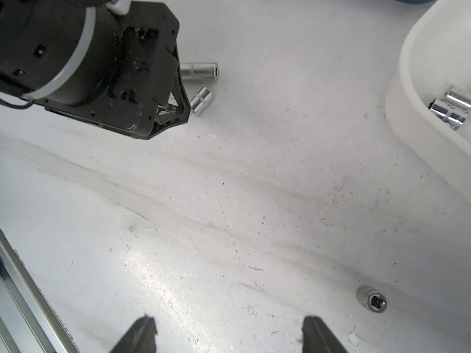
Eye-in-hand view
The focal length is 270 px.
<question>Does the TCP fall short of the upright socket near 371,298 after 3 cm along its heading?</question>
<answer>Yes</answer>
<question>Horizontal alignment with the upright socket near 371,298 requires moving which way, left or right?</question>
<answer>right</answer>
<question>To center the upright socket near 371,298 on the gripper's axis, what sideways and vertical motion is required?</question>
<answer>Right by 10.2 cm / down by 7.2 cm</answer>
